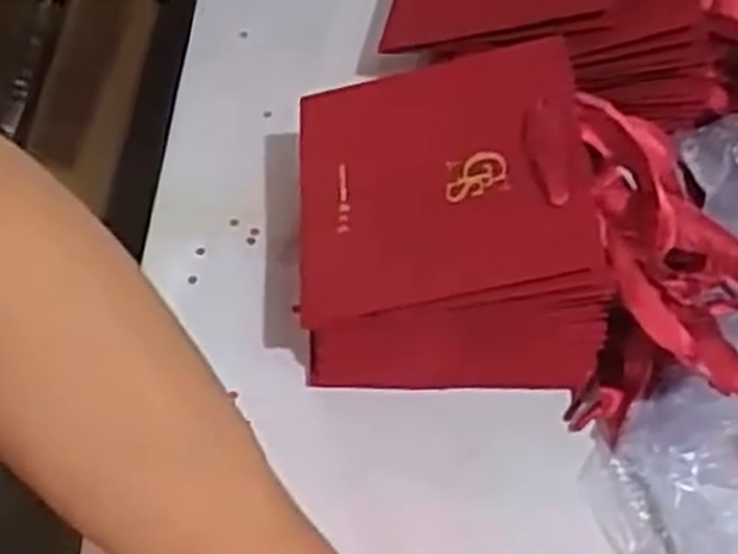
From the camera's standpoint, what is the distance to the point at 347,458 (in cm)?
48.9

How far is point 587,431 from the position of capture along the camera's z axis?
50.2 cm

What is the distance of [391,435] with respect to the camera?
0.499 meters

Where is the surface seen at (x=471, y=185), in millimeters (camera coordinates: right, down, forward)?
(49, -44, 478)

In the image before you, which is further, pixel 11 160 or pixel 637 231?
pixel 637 231

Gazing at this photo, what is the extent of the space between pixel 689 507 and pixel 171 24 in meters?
0.620

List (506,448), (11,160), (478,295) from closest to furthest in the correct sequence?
(11,160) < (478,295) < (506,448)

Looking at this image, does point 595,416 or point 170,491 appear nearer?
point 170,491

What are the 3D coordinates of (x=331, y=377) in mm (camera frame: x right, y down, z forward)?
(-19, 50, 497)

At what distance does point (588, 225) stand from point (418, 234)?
80 millimetres

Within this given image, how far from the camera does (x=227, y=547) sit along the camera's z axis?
26.4 centimetres

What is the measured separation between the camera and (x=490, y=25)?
57.8cm

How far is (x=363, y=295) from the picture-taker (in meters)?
0.458

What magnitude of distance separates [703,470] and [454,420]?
124 millimetres

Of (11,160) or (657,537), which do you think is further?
(657,537)

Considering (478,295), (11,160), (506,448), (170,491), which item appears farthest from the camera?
(506,448)

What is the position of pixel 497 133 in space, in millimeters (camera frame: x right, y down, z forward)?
(63, -70, 487)

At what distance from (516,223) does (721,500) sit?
0.175 m

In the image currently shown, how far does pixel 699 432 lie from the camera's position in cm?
48.0

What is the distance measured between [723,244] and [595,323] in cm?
7.1

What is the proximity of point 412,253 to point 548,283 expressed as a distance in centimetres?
6.7

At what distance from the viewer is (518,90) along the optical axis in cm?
48.9

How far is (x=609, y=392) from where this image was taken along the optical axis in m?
0.500
